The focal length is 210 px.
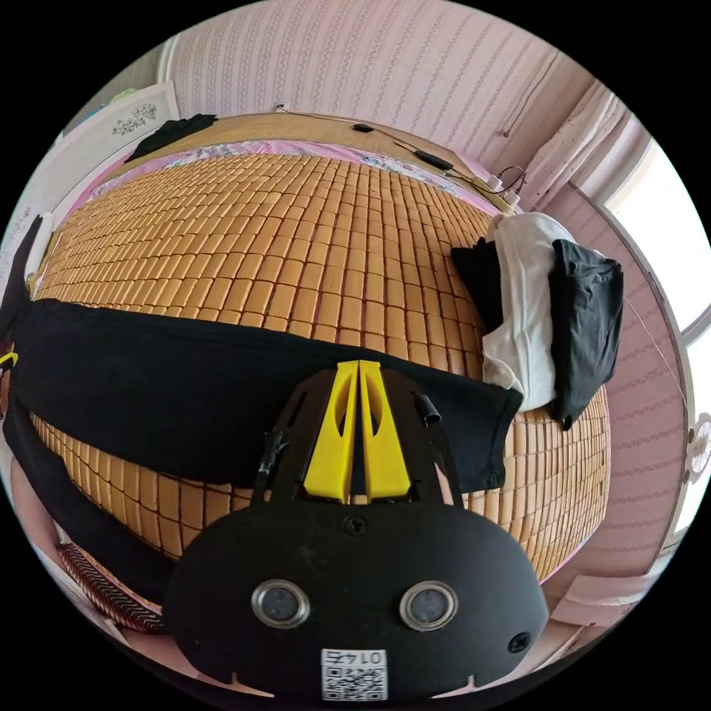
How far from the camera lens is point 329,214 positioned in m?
0.285

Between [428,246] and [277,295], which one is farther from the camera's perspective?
[428,246]

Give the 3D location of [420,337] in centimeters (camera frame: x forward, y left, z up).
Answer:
(23.2, -7.3, 2.9)

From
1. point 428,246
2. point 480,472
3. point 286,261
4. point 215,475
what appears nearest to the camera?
point 215,475

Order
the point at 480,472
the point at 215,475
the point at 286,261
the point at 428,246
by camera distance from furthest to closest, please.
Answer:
the point at 428,246 → the point at 286,261 → the point at 480,472 → the point at 215,475

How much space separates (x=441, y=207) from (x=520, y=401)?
0.451 metres

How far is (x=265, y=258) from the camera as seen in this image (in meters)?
0.228

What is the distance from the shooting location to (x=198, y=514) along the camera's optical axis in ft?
0.398

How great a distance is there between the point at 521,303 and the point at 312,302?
245 mm

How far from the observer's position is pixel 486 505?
177 millimetres

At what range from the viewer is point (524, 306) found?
19.6 cm

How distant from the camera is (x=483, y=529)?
0.130 ft

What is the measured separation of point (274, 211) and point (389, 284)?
0.732 feet

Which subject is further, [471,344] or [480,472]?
[471,344]

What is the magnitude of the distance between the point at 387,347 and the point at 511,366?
0.144 meters

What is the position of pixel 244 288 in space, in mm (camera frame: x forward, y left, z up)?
(208, 128, 84)

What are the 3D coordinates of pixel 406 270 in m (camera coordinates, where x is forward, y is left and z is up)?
(0.269, -0.068, 0.128)

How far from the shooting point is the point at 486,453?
7.43 inches

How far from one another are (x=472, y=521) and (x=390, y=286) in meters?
0.253

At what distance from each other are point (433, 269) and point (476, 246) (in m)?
0.101

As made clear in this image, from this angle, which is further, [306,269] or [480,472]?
[306,269]

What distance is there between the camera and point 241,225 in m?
0.242

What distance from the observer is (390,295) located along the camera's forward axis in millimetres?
246
